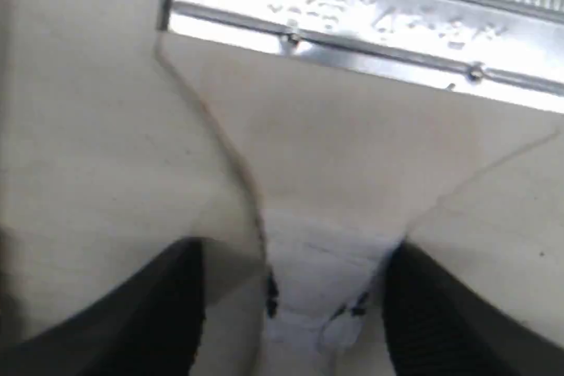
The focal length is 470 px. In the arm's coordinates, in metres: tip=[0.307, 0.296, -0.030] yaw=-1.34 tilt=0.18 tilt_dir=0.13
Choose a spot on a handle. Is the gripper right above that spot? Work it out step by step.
Handle: pixel (322, 277)
Where the gripper would land: (292, 279)
Gap right in the picture: about 0.007 m
Gap up in the picture: about 0.004 m
Picture right, in the arm's axes = (cos(yaw), sin(yaw)) = (cos(-1.34), sin(-1.34)) = (0.229, -0.973)
Picture up, in the arm's axes = (-sin(yaw), cos(yaw)) = (0.973, 0.229)
Move = gap right * picture right + gap up * picture up = 0.007 * (0.229, -0.973) + 0.004 * (0.973, 0.229) = (0.005, -0.006) m
Target = tip + move = (0.307, 0.296) + (0.005, -0.006) = (0.312, 0.290) m
Distance to move = sqrt(0.005^2 + (-0.006)^2) = 0.008 m
Lined up (within 0.02 m)? 0.008 < 0.02, so yes
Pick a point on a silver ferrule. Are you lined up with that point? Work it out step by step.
Silver ferrule: pixel (373, 47)
Where the gripper would land: (292, 279)
Gap right in the picture: about 0.017 m
Gap up in the picture: about 0.058 m
Picture right, in the arm's axes = (cos(yaw), sin(yaw)) = (cos(-1.34), sin(-1.34)) = (0.229, -0.973)
Picture up, in the arm's axes = (-sin(yaw), cos(yaw)) = (0.973, 0.229)
Move = gap right * picture right + gap up * picture up = 0.017 * (0.229, -0.973) + 0.058 * (0.973, 0.229) = (0.060, -0.003) m
Target = tip + move = (0.307, 0.296) + (0.060, -0.003) = (0.367, 0.293) m
Distance to move = sqrt(0.060^2 + (-0.003)^2) = 0.060 m
Lined up (within 0.02 m)? 0.060 >= 0.02, so no
